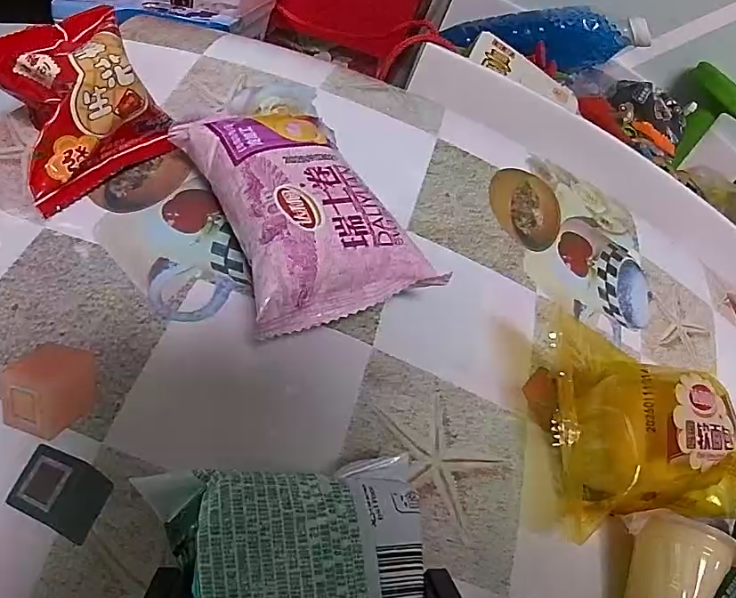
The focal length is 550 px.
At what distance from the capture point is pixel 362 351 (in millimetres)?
177

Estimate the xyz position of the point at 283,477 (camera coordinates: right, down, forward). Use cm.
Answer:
(-1.8, 3.8, 11.2)

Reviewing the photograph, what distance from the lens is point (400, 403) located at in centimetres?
16.9

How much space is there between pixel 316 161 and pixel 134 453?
4.25 inches

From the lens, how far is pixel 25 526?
10.7 centimetres

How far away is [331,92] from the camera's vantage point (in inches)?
10.24

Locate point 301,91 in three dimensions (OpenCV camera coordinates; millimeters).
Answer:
(-29, -103, 254)

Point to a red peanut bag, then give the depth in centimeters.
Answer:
(87, 106), 16.8 centimeters

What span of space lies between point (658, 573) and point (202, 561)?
135mm

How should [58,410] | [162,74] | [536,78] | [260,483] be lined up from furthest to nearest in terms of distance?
[536,78] > [162,74] > [58,410] > [260,483]

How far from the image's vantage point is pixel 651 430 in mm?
148

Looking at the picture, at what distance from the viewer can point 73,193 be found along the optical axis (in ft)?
0.596

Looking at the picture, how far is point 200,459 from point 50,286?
78mm

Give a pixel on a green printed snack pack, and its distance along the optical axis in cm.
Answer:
[300, 596], 9.4 cm

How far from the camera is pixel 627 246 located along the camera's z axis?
27.5 cm

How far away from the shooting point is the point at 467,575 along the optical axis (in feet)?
0.455

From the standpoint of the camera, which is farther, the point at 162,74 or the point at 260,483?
the point at 162,74

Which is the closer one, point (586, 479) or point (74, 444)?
point (74, 444)

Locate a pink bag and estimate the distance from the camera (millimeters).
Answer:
[308, 223], 160 millimeters

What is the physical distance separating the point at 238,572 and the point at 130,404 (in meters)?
0.065
